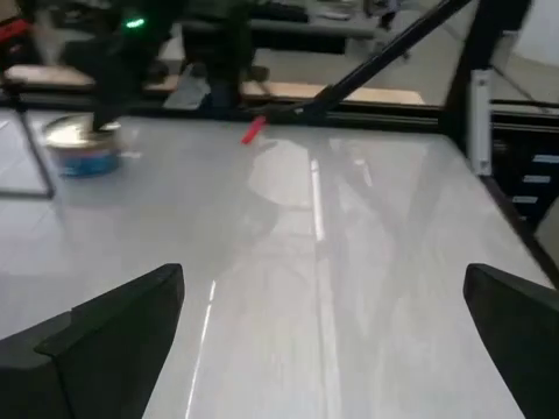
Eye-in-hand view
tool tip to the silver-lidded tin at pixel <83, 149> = 41.4 cm
